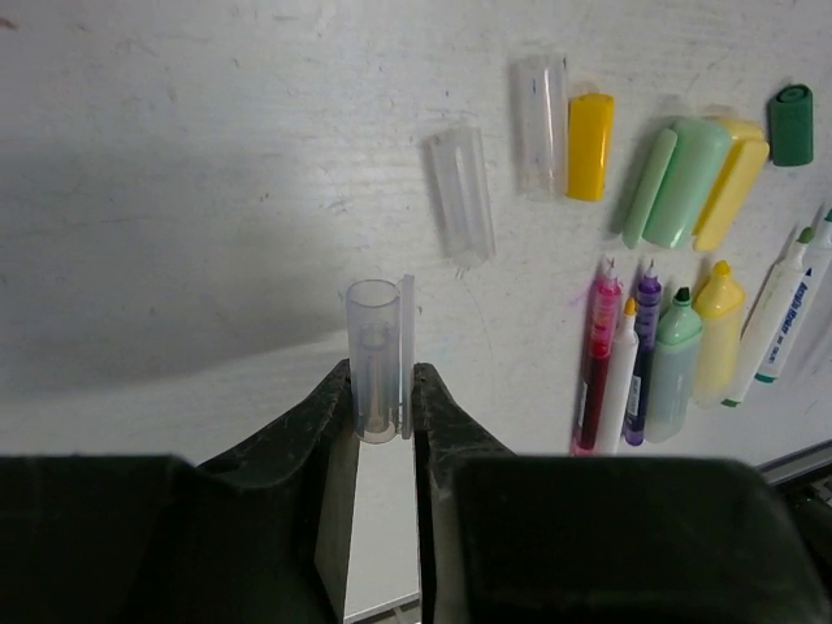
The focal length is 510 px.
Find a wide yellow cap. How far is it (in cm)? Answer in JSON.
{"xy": [737, 176], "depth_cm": 17.3}
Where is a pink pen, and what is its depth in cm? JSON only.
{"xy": [598, 356], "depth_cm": 21.7}
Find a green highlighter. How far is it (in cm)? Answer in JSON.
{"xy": [676, 371], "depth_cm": 23.8}
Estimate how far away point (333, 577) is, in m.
0.114
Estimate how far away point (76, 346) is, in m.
0.131
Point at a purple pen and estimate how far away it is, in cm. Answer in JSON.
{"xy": [645, 351], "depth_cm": 22.8}
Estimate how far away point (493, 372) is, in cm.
20.6
